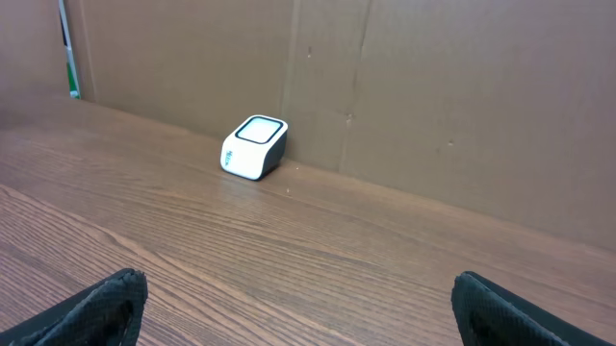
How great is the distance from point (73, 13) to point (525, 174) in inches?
46.39

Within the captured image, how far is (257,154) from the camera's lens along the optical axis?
0.56 m

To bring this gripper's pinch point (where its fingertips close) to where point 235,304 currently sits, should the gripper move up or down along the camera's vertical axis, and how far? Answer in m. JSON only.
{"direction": "down", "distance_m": 0.101}

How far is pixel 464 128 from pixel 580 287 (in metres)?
0.28

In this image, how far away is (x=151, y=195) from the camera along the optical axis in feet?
1.58

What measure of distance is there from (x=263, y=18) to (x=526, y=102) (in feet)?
1.64

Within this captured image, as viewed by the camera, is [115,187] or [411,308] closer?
[411,308]

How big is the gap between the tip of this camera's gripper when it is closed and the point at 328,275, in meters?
0.30

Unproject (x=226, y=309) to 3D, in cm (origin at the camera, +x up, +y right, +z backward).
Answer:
(-13.9, -7.9, -31.1)

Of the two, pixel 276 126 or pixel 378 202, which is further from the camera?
pixel 276 126

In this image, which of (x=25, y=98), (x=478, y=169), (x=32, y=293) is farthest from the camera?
(x=25, y=98)

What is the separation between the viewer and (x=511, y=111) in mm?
508

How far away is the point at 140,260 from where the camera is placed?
0.35m

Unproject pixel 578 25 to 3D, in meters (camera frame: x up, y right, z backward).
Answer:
(0.209, 0.390, -0.441)

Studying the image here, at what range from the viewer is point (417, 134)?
0.58 meters

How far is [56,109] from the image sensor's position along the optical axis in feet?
2.59

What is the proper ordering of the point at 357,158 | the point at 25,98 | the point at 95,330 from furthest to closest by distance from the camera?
the point at 25,98 → the point at 357,158 → the point at 95,330

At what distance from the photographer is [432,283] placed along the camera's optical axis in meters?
0.39

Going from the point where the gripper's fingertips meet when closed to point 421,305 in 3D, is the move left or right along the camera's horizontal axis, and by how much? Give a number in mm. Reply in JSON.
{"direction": "right", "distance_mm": 132}

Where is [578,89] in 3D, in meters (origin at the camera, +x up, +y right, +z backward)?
(0.123, 0.411, -0.464)

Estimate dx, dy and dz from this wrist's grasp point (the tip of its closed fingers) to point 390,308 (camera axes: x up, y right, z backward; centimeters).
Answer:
(-11.6, 9.4, -24.9)

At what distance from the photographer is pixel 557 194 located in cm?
52.0

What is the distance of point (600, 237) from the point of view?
1.692 ft

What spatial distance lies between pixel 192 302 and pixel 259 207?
203 mm

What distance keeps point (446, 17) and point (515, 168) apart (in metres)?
0.28

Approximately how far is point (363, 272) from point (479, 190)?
1.042 feet

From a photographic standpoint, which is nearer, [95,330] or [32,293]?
[95,330]
